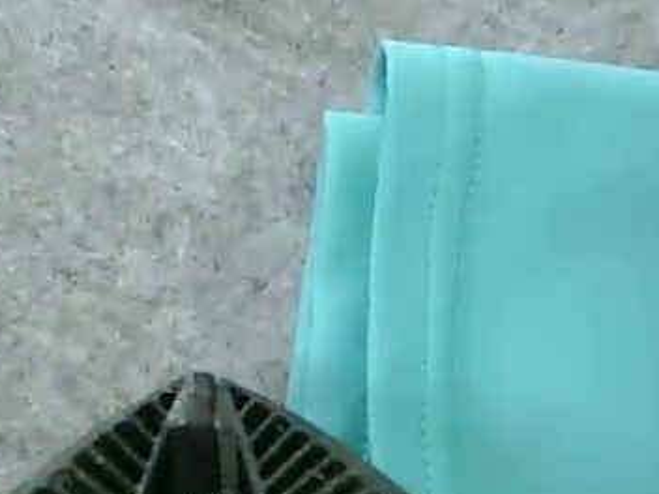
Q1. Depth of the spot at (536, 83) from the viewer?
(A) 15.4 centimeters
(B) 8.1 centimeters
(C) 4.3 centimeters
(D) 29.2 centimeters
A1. A

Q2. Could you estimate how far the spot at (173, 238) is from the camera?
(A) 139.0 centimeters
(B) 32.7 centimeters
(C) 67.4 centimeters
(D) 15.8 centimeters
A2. D

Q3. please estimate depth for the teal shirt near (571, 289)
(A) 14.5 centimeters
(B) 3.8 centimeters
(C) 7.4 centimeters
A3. A

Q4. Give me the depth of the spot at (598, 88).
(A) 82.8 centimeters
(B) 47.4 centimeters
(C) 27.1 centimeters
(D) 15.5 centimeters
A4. D

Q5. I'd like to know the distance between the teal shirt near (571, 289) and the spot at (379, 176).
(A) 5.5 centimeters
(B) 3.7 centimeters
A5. B

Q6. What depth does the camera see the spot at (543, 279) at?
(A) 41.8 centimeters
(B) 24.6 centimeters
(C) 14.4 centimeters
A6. C

